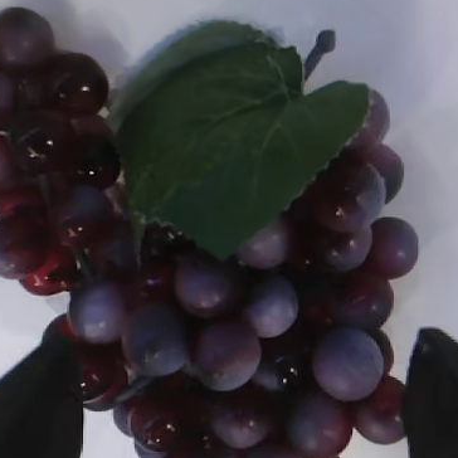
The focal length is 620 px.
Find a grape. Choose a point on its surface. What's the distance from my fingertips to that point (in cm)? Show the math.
Where the fingertips would meet: at (240, 348), depth ≈ 12.1 cm
Grape: at (346, 361), depth ≈ 16.0 cm
Forward = object depth − fingertip depth = 16.0 − 12.1 = 3.9 cm
Right of the fingertips ≈ 2.7 cm
Down from the fingertips ≈ 1.2 cm
Straight-line distance = √(forward² + right² + down²) = √(3.9² + 2.7² + 1.2²) = 4.9 cm
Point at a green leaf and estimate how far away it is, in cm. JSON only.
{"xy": [225, 142], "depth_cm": 14.3}
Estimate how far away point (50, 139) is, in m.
0.169
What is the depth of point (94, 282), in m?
0.178
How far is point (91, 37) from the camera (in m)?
0.182
